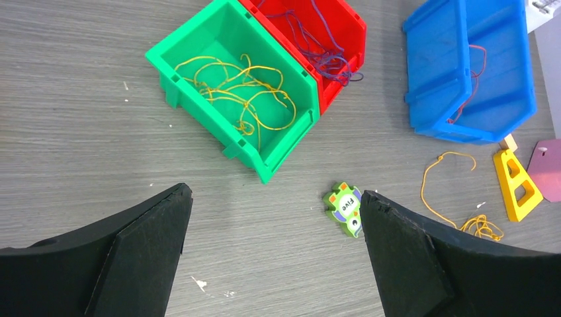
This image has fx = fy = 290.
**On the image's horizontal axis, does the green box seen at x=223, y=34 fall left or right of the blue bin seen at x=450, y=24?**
left

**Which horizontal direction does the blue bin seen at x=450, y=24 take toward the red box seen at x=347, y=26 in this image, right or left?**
left

